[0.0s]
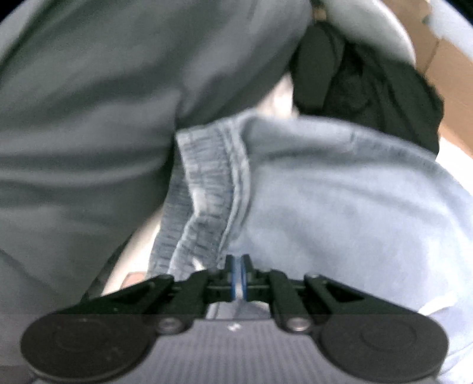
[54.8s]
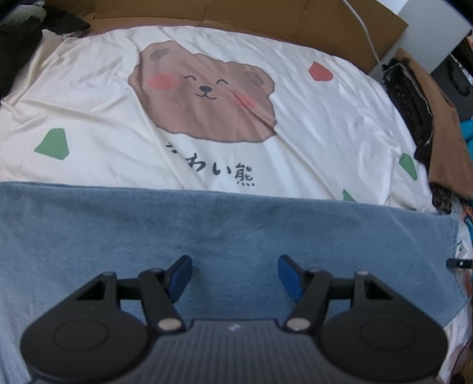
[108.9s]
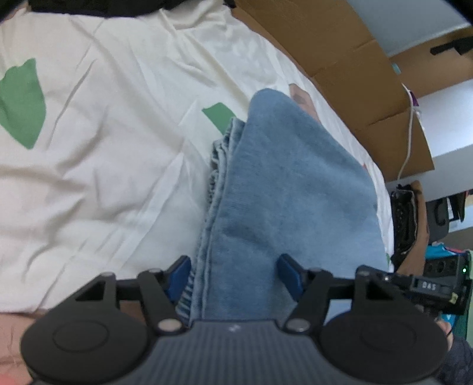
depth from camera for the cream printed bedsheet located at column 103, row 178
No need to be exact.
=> 129 millimeters
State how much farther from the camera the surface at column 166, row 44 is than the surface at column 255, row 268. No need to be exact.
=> 48 millimeters
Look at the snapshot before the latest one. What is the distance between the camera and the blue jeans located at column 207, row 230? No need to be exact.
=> 178 millimeters
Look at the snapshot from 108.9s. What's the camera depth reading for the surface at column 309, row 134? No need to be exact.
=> 169 millimeters
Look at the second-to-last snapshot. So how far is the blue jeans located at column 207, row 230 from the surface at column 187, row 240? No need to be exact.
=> 19 millimeters
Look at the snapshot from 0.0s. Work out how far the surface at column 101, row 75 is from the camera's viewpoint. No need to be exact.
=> 108 millimeters
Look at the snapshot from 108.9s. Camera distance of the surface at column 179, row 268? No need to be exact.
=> 117 millimeters
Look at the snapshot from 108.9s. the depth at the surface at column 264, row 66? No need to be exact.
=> 293 millimeters
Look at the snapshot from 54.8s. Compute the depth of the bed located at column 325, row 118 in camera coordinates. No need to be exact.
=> 290 millimeters
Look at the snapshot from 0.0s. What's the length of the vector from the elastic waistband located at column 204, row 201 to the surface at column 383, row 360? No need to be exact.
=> 155 millimeters
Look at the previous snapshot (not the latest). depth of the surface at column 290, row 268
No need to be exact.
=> 112 millimeters
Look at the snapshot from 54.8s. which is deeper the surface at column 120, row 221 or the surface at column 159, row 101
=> the surface at column 159, row 101
